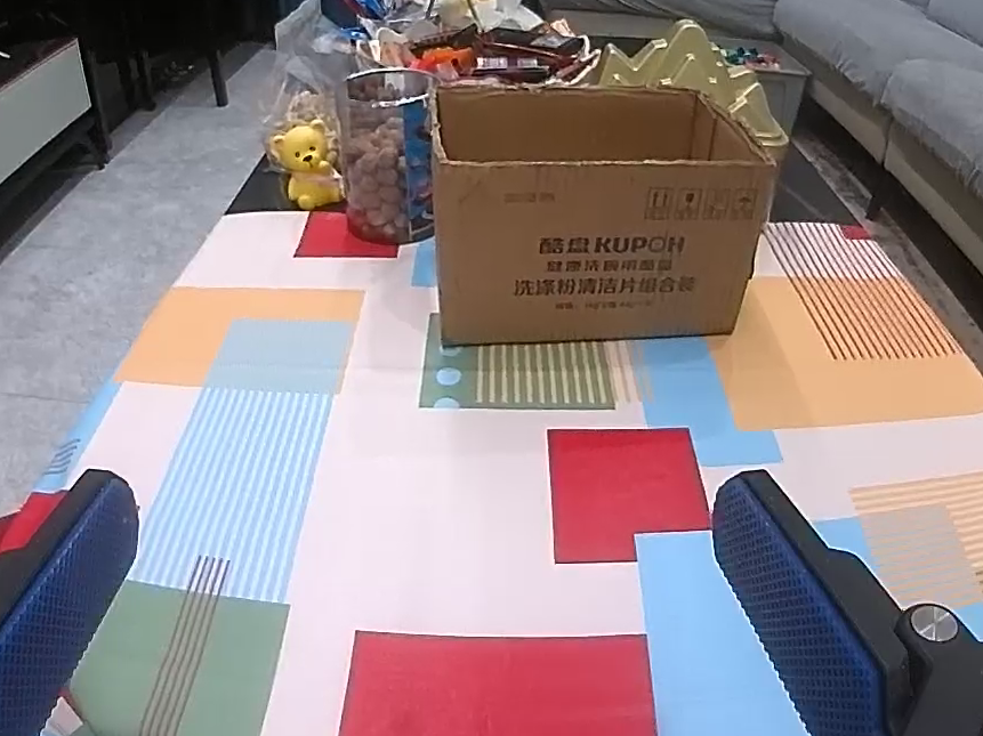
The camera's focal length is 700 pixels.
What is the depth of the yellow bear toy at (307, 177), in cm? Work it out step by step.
Actual size ≈ 8.7 cm
Endpoints: (294, 125), (315, 208)
Size in pixels = √((315 − 294)² + (208 − 125)²) = 86 px
Distance from the camera = focal length × actual size / size in pixels = 700 × 8.7 / 86 = 70.8 cm
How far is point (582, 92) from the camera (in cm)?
55.7
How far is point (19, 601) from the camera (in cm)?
7.1
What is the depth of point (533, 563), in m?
0.364
